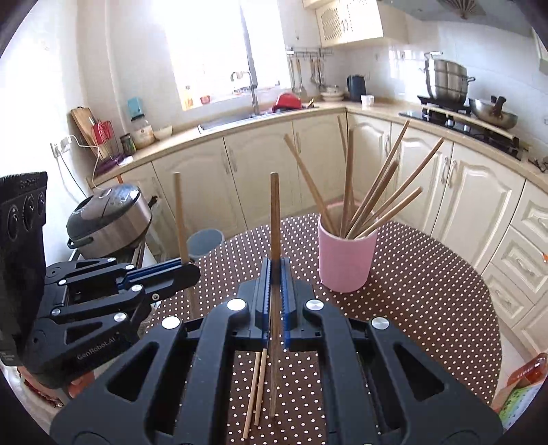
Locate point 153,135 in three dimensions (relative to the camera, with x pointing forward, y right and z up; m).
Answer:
(1.289, -0.885, 0.557)

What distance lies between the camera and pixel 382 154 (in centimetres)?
115.9

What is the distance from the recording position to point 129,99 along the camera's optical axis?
112.7cm

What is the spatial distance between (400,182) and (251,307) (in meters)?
1.280

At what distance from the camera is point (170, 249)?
4.179ft

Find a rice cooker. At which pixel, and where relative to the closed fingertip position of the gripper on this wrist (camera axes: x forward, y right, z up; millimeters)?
(110, 219), offset (395, -527, 10)

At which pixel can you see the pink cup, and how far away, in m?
[346,264], 0.250 m

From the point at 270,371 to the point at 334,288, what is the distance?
15.1 cm

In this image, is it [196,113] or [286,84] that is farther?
[286,84]

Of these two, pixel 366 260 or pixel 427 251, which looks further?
pixel 427 251

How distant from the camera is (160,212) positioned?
1103mm

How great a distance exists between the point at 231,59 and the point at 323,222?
69.04 inches

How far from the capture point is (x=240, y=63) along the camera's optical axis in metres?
1.449

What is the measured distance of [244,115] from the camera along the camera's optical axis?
144.7cm

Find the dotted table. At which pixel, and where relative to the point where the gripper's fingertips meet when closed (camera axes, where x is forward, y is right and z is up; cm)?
[428,291], offset (11.3, 23.3, -8.5)

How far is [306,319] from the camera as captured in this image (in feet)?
0.244

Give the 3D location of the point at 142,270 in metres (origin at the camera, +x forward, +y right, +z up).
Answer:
(0.122, -0.092, -0.041)

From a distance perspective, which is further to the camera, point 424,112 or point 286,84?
point 286,84

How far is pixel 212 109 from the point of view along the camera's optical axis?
1474mm

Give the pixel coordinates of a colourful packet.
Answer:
(524, 387)

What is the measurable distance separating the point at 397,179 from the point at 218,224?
1.161 metres
